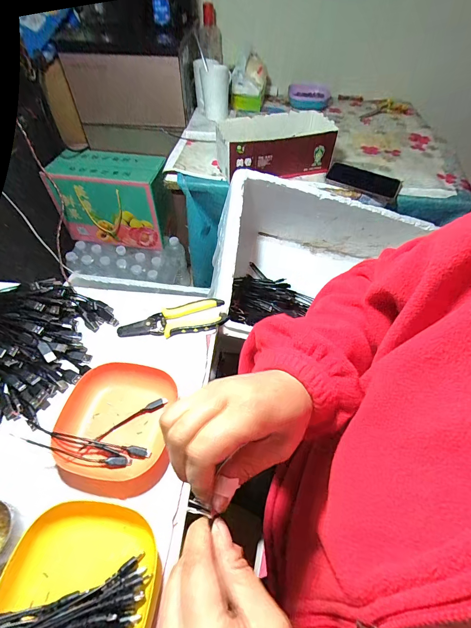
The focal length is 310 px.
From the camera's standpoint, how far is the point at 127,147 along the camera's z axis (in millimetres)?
934

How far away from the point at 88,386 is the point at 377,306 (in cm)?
36.7

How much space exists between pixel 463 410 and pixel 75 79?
105.2 cm

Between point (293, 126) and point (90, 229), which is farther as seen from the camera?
point (90, 229)

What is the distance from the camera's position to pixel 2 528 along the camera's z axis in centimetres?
33.3

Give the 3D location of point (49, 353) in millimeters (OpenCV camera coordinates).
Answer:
(-260, 55, 435)

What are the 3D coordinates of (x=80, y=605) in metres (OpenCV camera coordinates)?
(-0.140, 0.263, 0.282)

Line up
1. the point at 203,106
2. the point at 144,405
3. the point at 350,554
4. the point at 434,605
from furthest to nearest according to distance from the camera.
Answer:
the point at 203,106 > the point at 144,405 > the point at 350,554 > the point at 434,605

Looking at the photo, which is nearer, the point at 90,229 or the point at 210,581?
the point at 210,581

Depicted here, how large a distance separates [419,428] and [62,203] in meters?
1.040

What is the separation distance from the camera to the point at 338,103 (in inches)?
39.69

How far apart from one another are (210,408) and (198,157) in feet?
2.504

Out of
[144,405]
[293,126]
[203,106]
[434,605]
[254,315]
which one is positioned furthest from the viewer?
[203,106]

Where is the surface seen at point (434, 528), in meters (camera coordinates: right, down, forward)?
(0.107, 0.116, 0.169)

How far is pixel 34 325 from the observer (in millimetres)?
461

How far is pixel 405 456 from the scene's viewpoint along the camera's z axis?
0.688 feet

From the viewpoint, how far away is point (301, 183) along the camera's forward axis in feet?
2.277

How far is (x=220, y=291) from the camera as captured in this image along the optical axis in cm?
58.1

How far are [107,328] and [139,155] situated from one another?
65.4 cm

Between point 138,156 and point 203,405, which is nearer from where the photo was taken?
point 203,405

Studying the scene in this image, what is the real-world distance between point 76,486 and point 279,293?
505mm

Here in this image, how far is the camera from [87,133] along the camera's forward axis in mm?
928

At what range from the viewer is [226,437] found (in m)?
0.196
